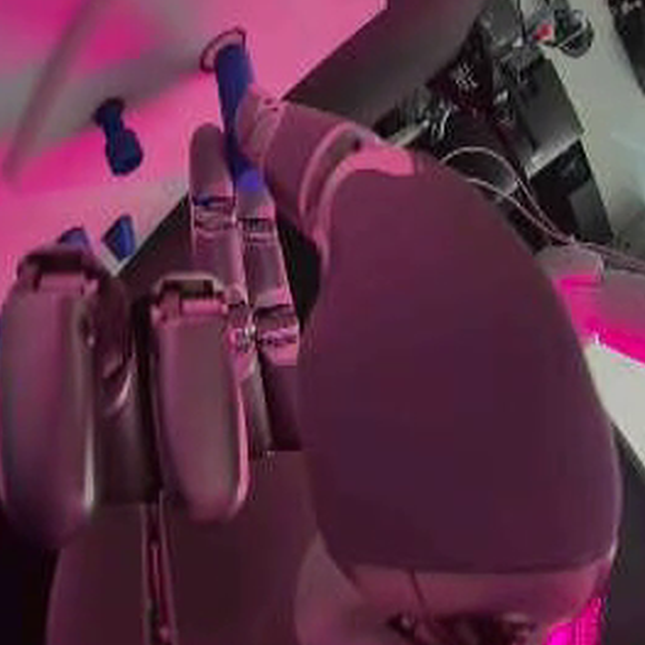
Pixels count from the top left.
Input: Locate a peg and estimate the distance from the camera (mm).
Output: (231, 87), 107mm
